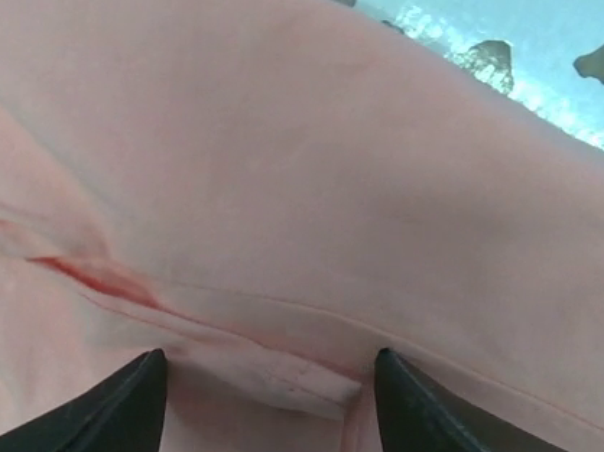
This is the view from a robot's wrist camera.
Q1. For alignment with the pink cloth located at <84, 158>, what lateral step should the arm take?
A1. From here, 0.049 m left.

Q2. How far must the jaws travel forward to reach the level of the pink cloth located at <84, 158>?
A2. About 0.043 m along the axis.

